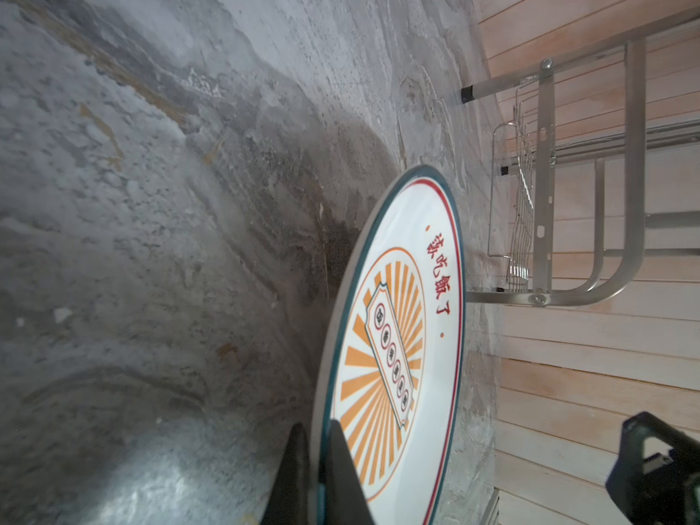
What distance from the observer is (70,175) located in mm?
69

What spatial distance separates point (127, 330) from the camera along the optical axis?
7.9 centimetres

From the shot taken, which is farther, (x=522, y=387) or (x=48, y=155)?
(x=522, y=387)

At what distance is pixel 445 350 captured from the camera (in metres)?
0.233

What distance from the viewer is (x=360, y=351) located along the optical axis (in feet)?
0.444

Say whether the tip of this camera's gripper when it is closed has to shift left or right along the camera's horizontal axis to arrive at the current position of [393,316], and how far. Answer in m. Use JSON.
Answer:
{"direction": "right", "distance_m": 0.034}

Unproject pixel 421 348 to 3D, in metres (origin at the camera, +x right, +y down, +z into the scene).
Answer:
(0.049, 0.057, 0.214)

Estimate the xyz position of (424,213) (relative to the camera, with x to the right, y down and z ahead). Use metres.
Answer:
(0.042, -0.026, 0.178)

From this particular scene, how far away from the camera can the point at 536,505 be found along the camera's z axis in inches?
26.61

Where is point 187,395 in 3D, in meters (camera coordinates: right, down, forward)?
(-0.055, 0.042, 0.094)

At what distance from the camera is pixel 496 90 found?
1.186ft

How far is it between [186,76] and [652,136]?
0.884 m

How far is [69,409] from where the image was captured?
0.068 meters

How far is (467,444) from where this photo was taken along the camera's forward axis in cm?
43.4

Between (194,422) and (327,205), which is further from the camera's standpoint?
(327,205)

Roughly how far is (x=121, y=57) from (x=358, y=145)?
126 millimetres

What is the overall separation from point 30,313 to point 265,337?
7.5 cm

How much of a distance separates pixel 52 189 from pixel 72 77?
1.09 inches

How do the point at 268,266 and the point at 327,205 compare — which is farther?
the point at 327,205

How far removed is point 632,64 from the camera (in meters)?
0.297

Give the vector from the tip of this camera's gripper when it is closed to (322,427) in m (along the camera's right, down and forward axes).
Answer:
(0.003, -0.010, -0.010)

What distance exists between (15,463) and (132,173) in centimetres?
7.3

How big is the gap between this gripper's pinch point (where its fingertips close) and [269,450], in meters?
0.047

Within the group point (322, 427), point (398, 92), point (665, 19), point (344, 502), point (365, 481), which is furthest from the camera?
point (665, 19)

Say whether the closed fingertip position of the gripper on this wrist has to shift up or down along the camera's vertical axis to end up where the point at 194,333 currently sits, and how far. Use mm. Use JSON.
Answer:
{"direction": "up", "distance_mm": 30}

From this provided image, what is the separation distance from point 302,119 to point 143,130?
0.246ft

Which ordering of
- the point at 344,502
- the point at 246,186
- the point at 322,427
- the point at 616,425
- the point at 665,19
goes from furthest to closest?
the point at 616,425 > the point at 665,19 > the point at 246,186 > the point at 322,427 > the point at 344,502
